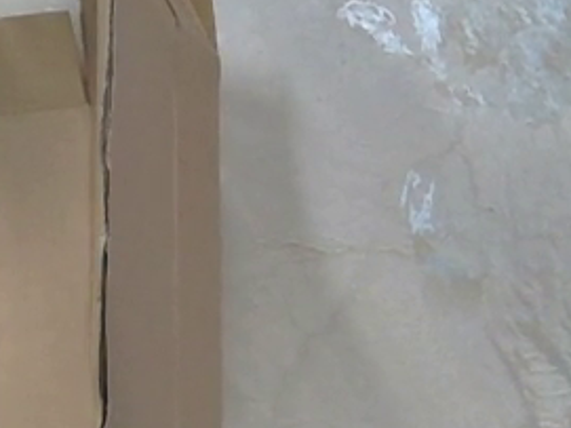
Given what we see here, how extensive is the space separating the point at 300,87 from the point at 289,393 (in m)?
0.12

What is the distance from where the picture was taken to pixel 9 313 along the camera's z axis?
36.8 centimetres

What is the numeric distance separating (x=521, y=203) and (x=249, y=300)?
108 millimetres

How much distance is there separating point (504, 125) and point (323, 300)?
95 mm

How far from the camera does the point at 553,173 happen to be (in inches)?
14.49

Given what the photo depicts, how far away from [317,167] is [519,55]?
86 millimetres

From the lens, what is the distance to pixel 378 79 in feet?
1.25

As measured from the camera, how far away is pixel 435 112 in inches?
14.81

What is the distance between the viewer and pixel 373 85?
1.248 ft

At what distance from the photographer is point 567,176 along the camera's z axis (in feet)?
1.20

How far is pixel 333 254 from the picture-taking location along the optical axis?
36.9 centimetres

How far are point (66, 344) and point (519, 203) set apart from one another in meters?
0.18

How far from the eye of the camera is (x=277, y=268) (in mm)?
370

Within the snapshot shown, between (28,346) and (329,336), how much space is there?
0.400 ft

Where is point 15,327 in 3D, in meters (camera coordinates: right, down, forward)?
(-0.112, 0.047, 0.367)

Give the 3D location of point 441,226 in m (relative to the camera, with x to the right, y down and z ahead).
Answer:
(0.057, 0.005, 0.368)

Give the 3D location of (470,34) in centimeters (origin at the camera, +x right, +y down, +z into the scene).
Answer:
(6.9, -6.9, 38.1)

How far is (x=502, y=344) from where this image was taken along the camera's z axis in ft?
1.17
